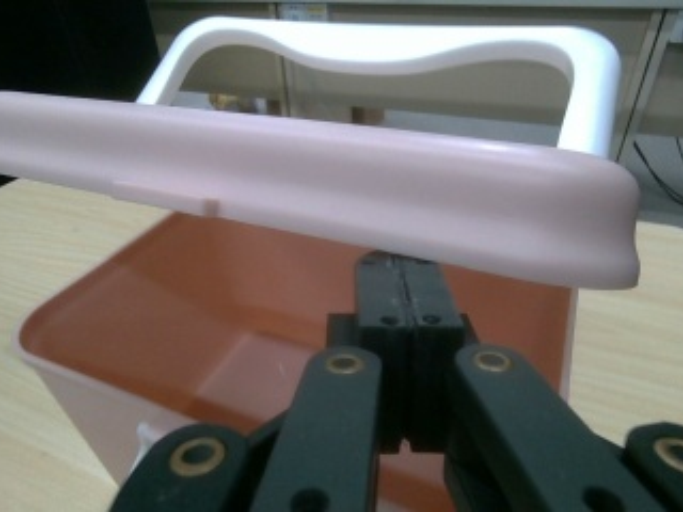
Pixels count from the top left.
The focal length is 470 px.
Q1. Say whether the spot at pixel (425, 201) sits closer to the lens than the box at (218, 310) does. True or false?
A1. true

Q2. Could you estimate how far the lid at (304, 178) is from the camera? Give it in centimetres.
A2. Depth: 9.4cm.

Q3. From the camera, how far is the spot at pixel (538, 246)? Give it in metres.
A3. Estimated at 0.076m.

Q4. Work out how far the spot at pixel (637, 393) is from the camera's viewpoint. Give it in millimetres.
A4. The spot at pixel (637, 393) sits about 298mm away.

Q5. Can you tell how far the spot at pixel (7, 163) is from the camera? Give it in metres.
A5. About 0.149m from the camera.

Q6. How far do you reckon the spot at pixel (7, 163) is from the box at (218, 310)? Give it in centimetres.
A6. Straight line: 18.3cm.

